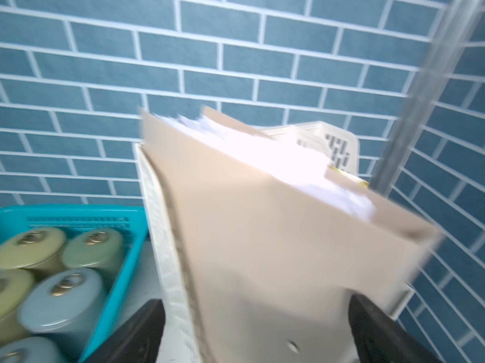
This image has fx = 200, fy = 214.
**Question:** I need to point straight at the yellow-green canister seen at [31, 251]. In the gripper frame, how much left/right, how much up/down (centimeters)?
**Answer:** Move the gripper 34.5 centimeters left and 13.9 centimeters down.

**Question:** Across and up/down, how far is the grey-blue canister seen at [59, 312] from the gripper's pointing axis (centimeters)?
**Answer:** In the gripper frame, pointing the fingers straight at the grey-blue canister seen at [59, 312] calls for a shift of 24.3 centimeters left and 16.0 centimeters down.

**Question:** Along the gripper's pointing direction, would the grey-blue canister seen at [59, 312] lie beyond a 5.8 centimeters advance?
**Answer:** yes

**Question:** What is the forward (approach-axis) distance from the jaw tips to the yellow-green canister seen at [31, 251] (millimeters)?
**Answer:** Roughly 177 millimeters ahead of the tips.

